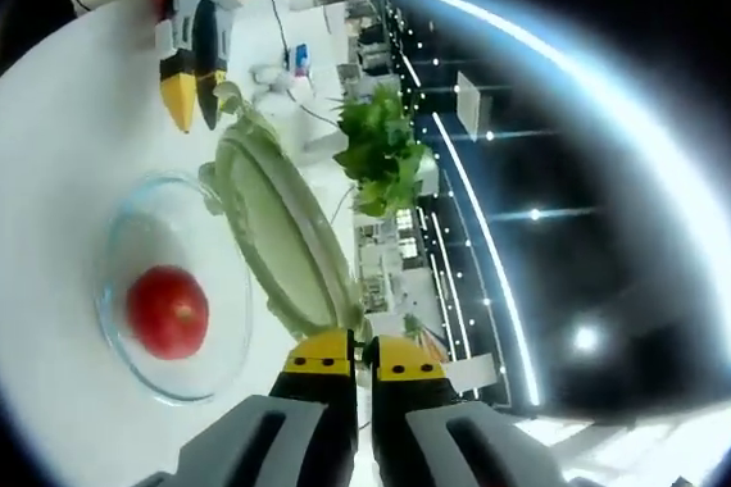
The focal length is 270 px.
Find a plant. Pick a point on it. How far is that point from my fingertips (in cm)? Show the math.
Where the fingertips would meet: pixel (401, 316), depth ≈ 12.8 cm
Plant: pixel (382, 156), depth ≈ 62.9 cm
Forward = object depth - fingertip depth = 62.9 - 12.8 = 50.1 cm
Right of the fingertips ≈ -0.1 cm
Down from the fingertips ≈ -17.0 cm
Total distance = √(forward² + right² + down²) = √(50.1² + (-0.1)² + (-17.0)²) = 52.9 cm
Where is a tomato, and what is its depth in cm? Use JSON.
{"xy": [166, 308], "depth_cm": 13.1}
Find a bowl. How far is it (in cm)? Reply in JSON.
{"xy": [163, 224], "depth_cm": 19.6}
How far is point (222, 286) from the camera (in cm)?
27.5
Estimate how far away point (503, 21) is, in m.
2.480
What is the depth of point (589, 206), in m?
2.206
